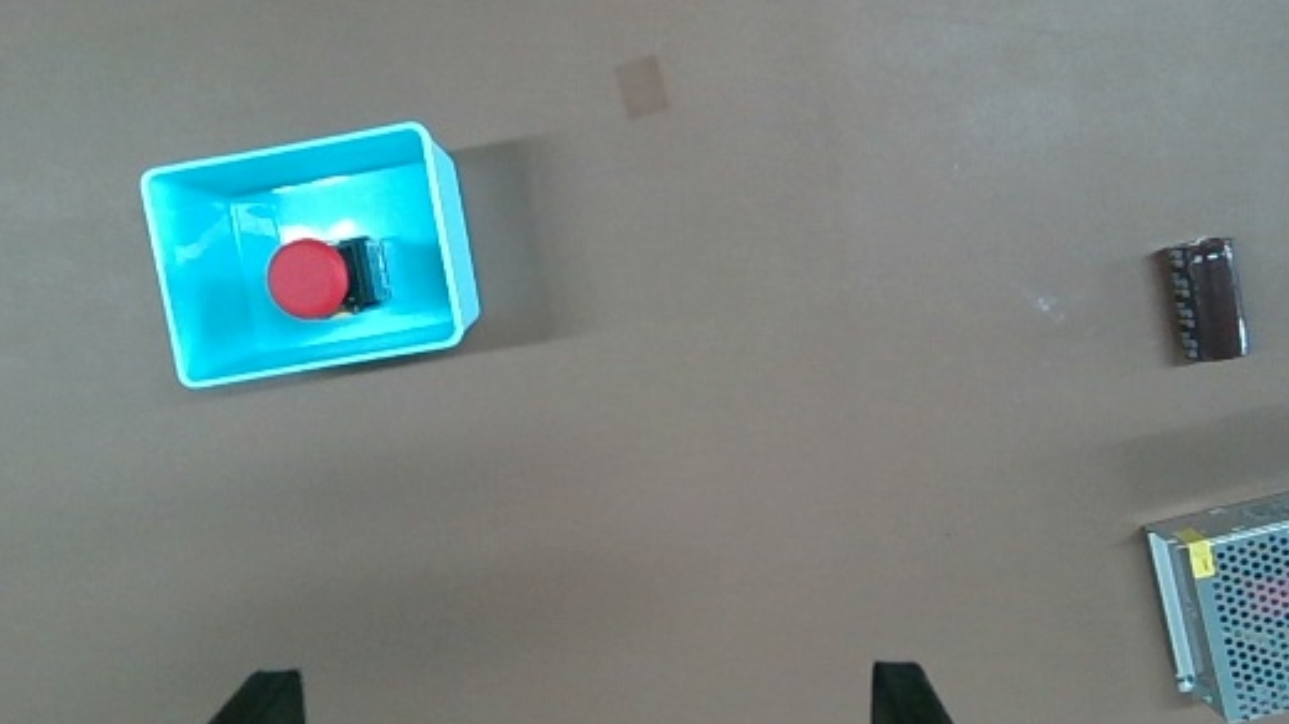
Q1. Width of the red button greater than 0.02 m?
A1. yes

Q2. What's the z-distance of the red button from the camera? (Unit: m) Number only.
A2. 0.456

